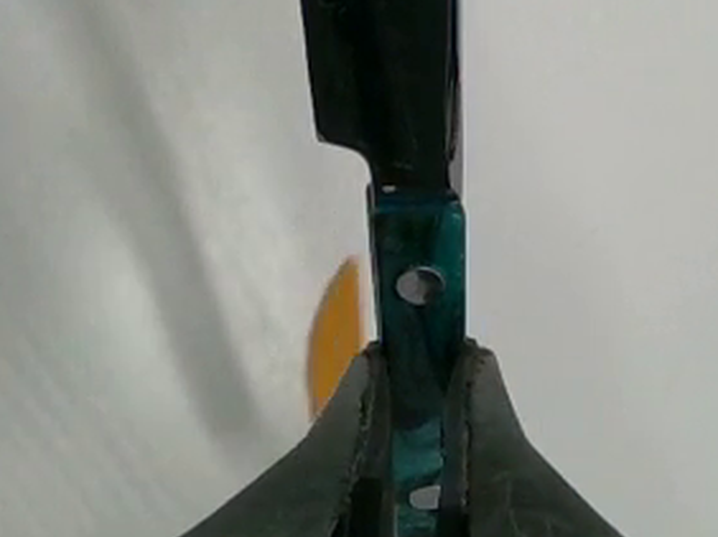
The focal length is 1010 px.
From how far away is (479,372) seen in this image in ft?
0.426

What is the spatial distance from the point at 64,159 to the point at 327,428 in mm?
121

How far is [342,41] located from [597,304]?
0.189 m

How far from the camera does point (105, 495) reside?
23.3cm

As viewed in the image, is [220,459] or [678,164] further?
[678,164]

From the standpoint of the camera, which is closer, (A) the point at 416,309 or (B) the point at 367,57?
(B) the point at 367,57

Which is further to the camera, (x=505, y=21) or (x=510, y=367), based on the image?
(x=510, y=367)

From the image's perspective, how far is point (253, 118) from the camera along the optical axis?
0.225 metres

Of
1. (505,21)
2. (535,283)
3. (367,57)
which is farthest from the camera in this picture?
(535,283)

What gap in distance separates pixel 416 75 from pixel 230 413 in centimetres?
14.7

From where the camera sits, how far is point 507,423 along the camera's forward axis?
112 mm

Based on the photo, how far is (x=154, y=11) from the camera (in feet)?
0.691

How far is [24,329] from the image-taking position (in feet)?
0.709

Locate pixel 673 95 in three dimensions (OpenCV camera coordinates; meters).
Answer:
(0.088, -0.049, 0.274)

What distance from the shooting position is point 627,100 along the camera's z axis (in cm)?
26.7

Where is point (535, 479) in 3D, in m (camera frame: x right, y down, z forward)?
(0.017, 0.020, 0.094)

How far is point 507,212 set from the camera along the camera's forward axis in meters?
0.260

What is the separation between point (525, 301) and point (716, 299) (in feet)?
0.234

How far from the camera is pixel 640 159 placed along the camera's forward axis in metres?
0.274

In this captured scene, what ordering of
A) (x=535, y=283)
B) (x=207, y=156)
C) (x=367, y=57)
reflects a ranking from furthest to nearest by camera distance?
(x=535, y=283) > (x=207, y=156) > (x=367, y=57)

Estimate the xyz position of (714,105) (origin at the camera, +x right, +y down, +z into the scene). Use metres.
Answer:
(0.103, -0.047, 0.281)

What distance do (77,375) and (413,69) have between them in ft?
0.455

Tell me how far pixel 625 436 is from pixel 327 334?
107mm
